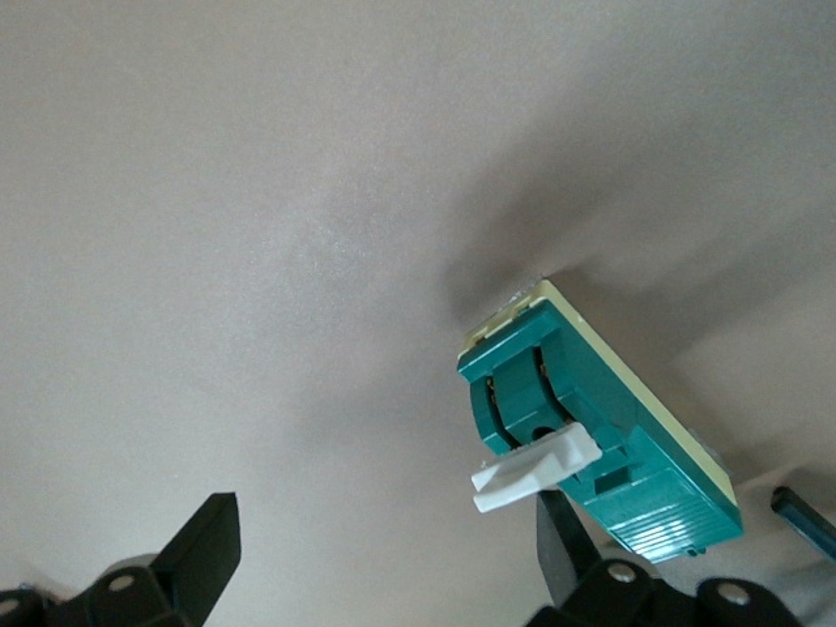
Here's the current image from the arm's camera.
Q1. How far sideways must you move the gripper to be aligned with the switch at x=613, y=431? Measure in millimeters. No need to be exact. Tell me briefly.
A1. Probably 72 mm to the right.

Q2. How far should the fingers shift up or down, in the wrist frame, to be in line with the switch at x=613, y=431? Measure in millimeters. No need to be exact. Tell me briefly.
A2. About 23 mm up.

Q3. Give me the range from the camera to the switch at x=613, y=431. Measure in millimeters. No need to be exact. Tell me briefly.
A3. 160 mm or so.

